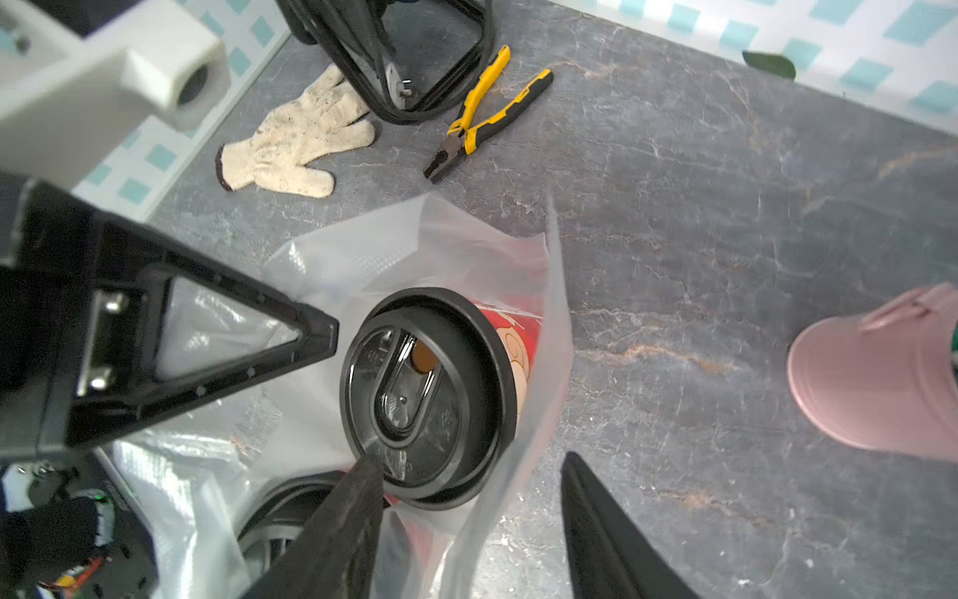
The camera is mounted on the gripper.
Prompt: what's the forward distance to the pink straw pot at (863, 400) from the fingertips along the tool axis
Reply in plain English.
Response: Estimated 0.101 m.

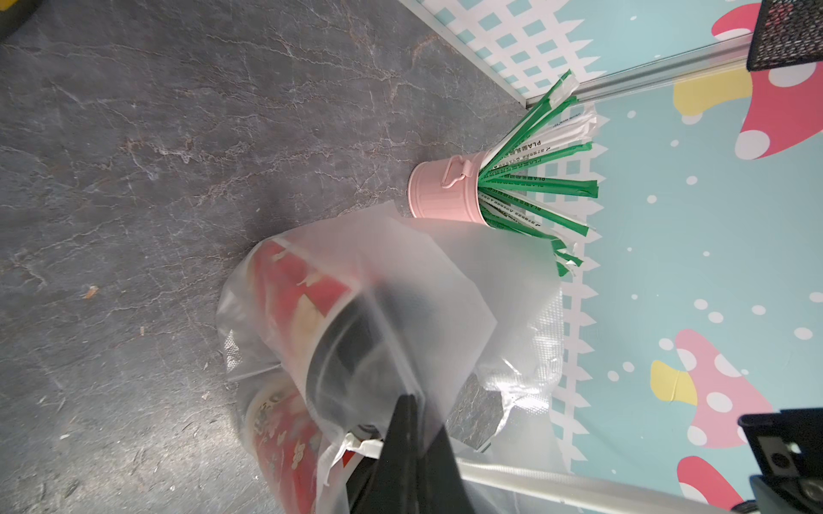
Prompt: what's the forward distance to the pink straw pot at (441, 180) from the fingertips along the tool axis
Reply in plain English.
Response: Estimated 0.297 m.

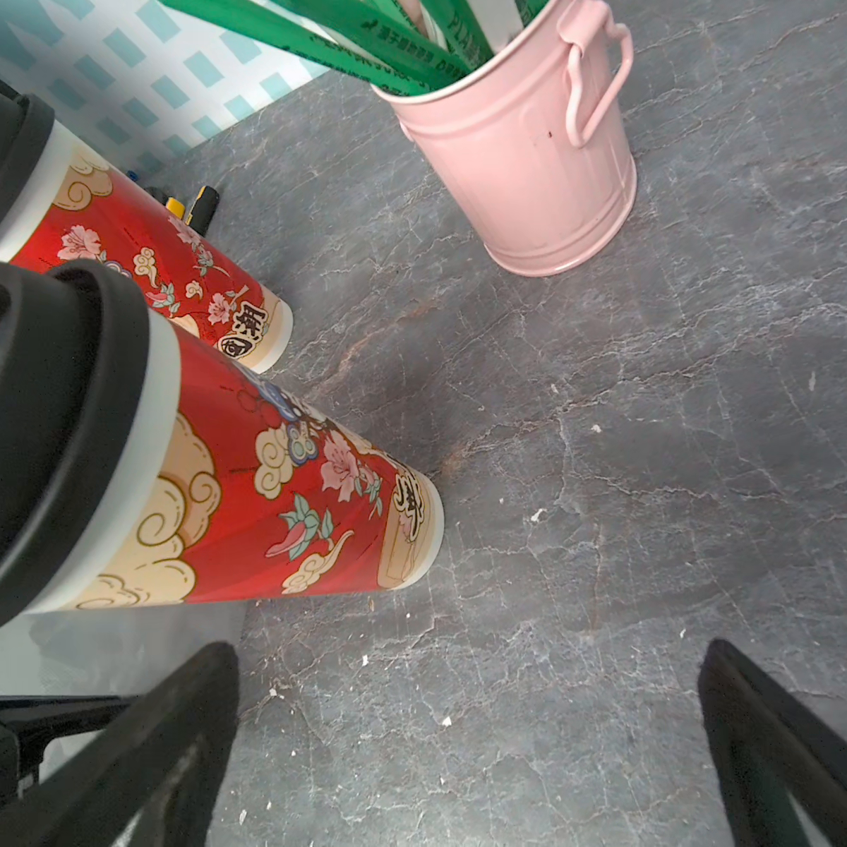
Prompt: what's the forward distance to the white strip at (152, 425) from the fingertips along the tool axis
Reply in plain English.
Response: Estimated 0.034 m.

